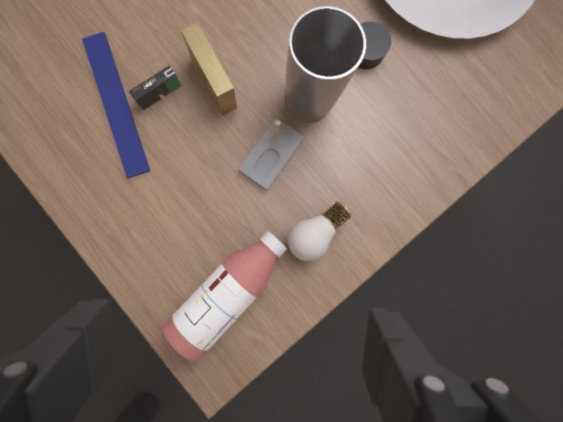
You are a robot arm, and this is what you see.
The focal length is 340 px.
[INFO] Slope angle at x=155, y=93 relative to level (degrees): 89
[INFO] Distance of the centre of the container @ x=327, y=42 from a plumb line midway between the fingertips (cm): 22.2
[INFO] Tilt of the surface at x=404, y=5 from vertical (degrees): 67
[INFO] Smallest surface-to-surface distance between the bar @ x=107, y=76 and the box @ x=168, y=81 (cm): 1.1
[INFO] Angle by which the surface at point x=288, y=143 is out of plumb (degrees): 90
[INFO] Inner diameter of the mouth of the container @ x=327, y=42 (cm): 6.5
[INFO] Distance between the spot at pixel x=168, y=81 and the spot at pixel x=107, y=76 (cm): 8.5
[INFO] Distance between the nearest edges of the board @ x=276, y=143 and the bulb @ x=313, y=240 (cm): 5.4
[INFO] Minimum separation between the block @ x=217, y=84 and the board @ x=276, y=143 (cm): 4.7
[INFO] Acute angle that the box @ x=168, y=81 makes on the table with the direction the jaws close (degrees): 37
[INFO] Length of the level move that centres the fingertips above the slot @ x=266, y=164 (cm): 12.8
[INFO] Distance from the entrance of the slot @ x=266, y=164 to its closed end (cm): 0.4
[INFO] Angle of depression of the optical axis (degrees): 83
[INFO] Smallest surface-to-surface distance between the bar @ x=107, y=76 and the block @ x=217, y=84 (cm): 9.1
